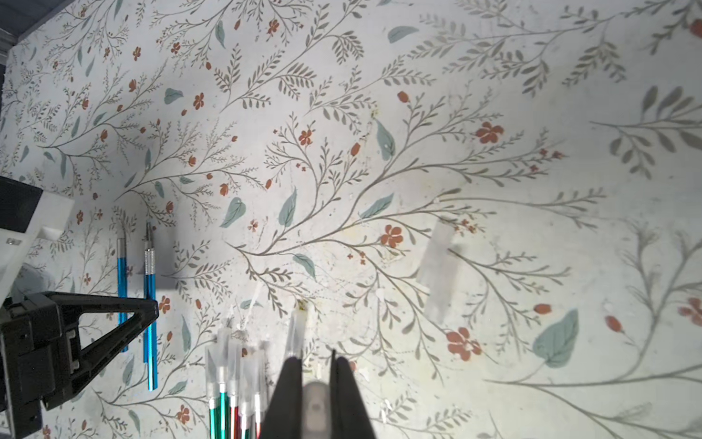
Input: How far is the whitish cap seen at column 315, row 407 to the spot at pixel column 117, row 78? Tell me briefly.
Output: Just about 47.3 cm.
Input: How far does the camera sit from the whitish cap seen at column 315, row 407? Tell me briefly.
Output: Roughly 8.1 cm.
Input: How far away does the spot at pixel column 266, row 282 sit from the point where this was shot? Tell me briefly.
Output: Roughly 27.3 cm.
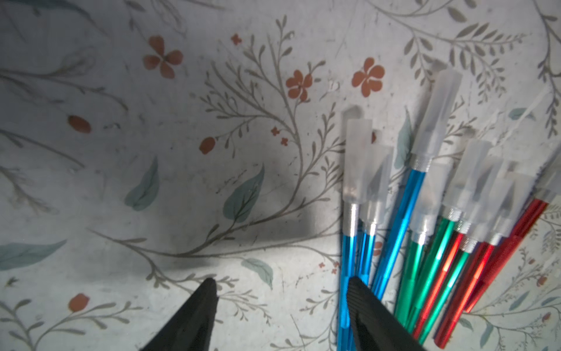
Input: How far is the spot at pixel column 89, row 115 to the outermost blue knife seen at column 348, row 252? Tell me briefly.
Output: Just about 13.9 cm.
Input: How far does the camera sit from the knives seen at column 415, row 253? Tell me briefly.
Output: Roughly 12.6 cm.
Input: How far away does the caps seen at column 358, row 164 sit from the point where this was shot? Tell me briefly.
Output: Roughly 10.4 cm.
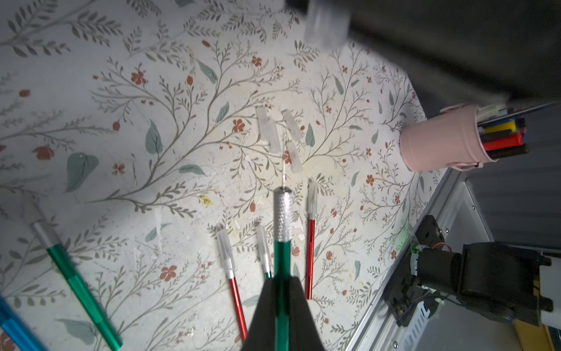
Input: How far is the spot at pixel column 169, row 274 to the green carving knife seen at column 282, row 218? Tell me briefly.
Output: Just about 17.0 cm.
Input: How far does the camera sit from the spot at pixel column 291, row 133? Tell me briefly.
Output: Roughly 27.3 cm.
Input: How far away does the spot at pixel column 230, row 259 sit from the point where this was shot? Tell me briefly.
Output: Roughly 20.8 cm.
